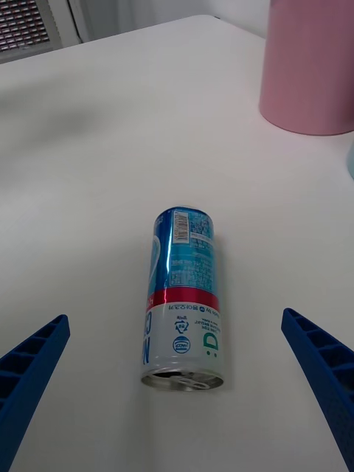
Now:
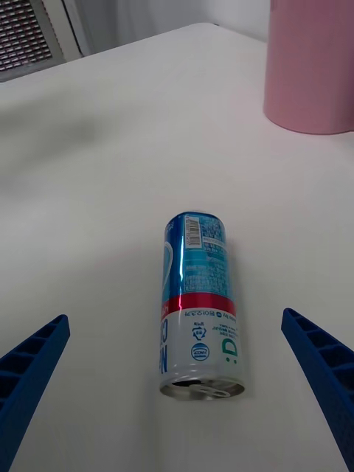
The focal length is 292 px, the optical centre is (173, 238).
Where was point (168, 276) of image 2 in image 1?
[155, 270]
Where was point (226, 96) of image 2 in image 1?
[222, 91]
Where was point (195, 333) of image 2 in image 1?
[178, 327]
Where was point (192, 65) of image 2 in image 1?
[190, 58]
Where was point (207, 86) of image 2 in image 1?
[204, 81]
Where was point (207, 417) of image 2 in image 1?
[187, 407]
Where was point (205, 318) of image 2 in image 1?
[188, 312]
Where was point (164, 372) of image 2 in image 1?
[146, 363]
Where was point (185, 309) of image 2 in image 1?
[169, 302]
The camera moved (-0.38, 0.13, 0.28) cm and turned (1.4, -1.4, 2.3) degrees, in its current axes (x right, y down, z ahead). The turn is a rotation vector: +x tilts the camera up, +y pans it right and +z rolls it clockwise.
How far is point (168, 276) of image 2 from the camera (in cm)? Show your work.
Same point in image 1: (155, 270)
Lens distortion: small
Without the rotation = (155, 270) rotated by (-1.4, 1.4, -2.3) degrees = (164, 278)
Parallax in x = 164 - 168 = -4 px, too small to triangulate
Estimated depth ≈ 21.0 cm
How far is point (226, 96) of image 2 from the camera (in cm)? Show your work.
Same point in image 1: (222, 91)
Lens distortion: small
Without the rotation = (222, 91) rotated by (-1.4, 1.4, -2.3) degrees = (223, 97)
Parallax in x = 223 - 226 = -3 px, too small to triangulate
Estimated depth ≈ 47.2 cm
